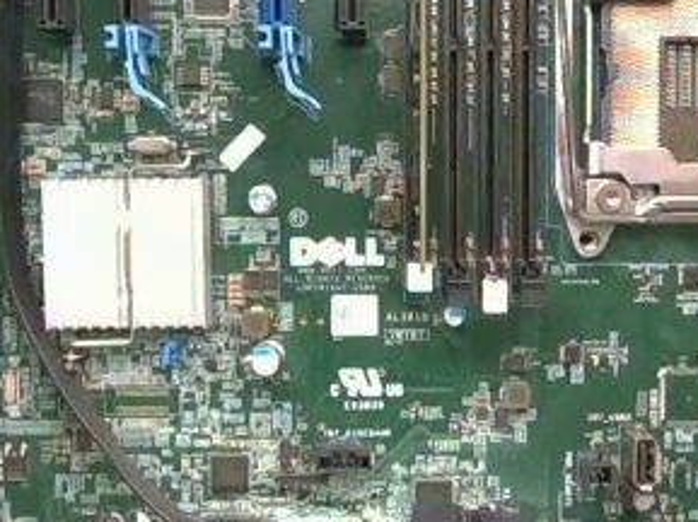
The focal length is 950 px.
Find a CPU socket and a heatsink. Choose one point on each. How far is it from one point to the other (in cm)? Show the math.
CPU socket: pixel (689, 20), depth ≈ 27.0 cm
Heatsink: pixel (124, 238), depth ≈ 26.1 cm
Offset across the image ≈ 17.0 cm
Depth offset = 27.0 - 26.1 = 0.9 cm
Total distance = √(offset across the image² + depth offset²) = √(17.0² + 0.9²) = 17.0 cm
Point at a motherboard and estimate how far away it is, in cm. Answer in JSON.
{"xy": [484, 129], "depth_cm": 26.6}
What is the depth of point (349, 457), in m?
0.267
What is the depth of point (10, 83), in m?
0.259
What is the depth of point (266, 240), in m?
0.270
